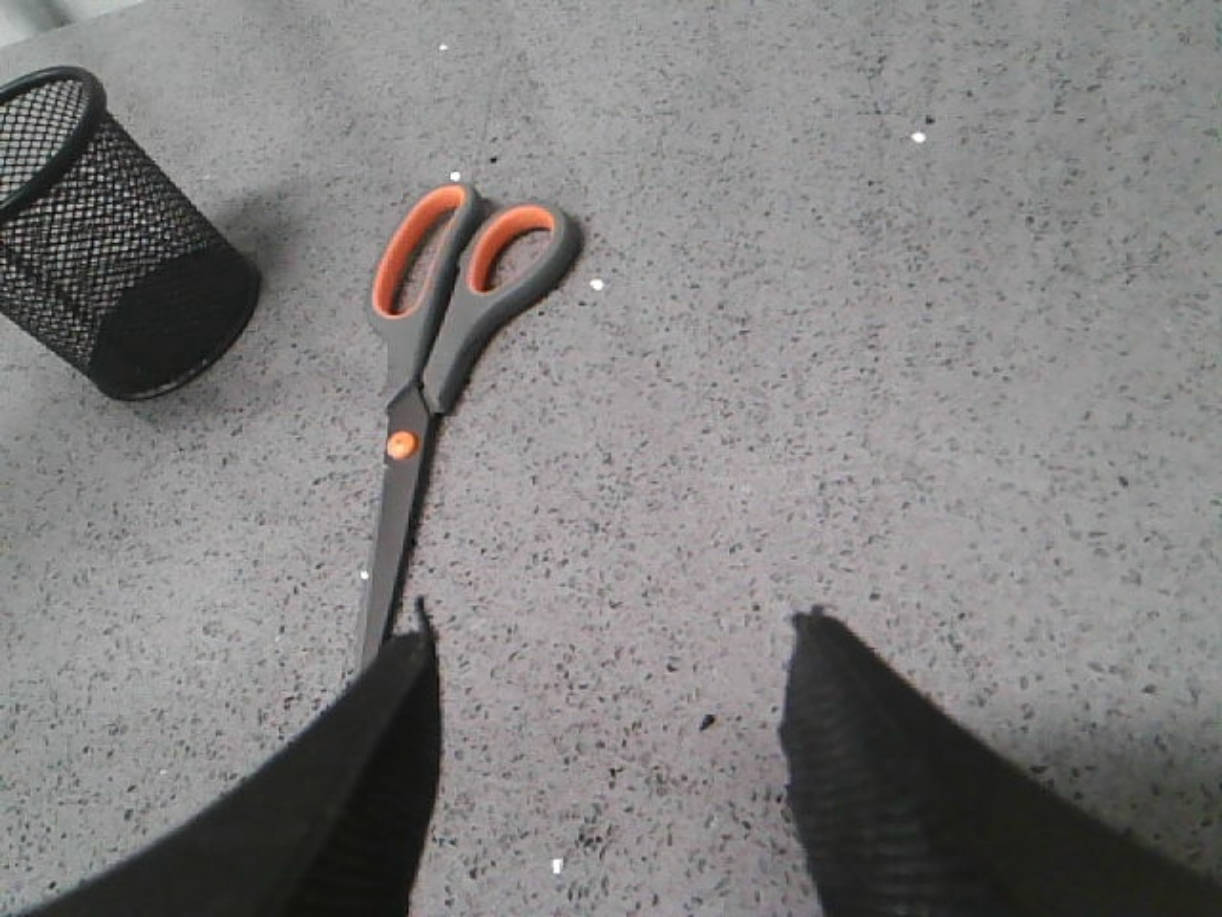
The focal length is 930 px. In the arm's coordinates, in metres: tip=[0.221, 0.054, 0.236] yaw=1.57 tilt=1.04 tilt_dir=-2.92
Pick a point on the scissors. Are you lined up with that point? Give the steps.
Scissors: at (443, 329)
Spot straight below the gripper: (822, 883)
Offset right in the image: about -0.102 m
Offset up in the image: about 0.187 m
Image right, in the arm's axes = (cos(yaw), sin(yaw)) = (cos(1.57), sin(1.57)) = (0.001, 1.000)
Image up, in the arm's axes = (-sin(yaw), cos(yaw)) = (-1.000, 0.001)
Move = offset right * image right + offset up * image up = -0.102 * (0.001, 1.000) + 0.187 * (-1.000, 0.001) = (-0.187, -0.102) m
Goal = tip + move = (0.221, 0.054) + (-0.187, -0.102) = (0.034, -0.048) m
Length of the move = sqrt((-0.187)^2 + (-0.102)^2) = 0.213 m
Lined up (within 0.02 m)? 0.213 >= 0.02, so no
